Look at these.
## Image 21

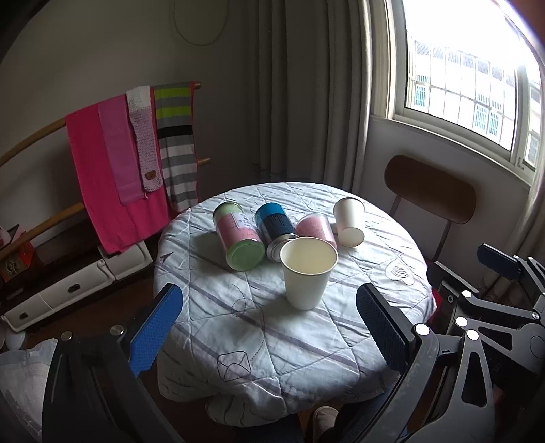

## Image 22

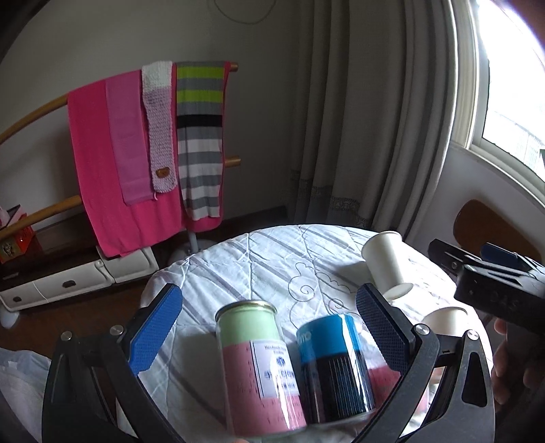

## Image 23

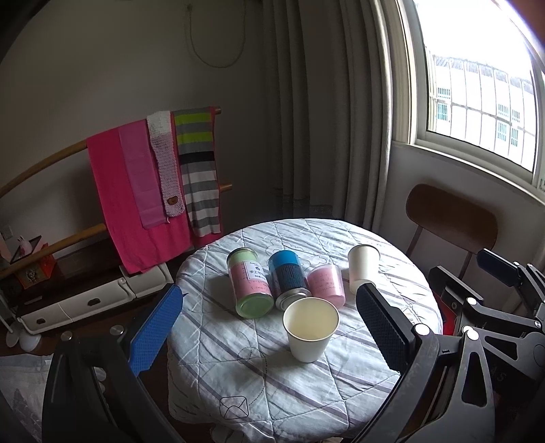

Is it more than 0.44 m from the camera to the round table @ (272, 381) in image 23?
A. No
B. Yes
A.
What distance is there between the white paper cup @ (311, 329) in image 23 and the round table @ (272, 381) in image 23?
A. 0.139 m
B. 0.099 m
B.
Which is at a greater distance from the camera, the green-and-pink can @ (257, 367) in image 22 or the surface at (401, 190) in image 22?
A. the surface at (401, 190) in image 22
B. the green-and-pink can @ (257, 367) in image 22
A.
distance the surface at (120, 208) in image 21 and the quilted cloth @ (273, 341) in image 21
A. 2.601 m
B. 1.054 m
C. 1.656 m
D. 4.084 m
B.
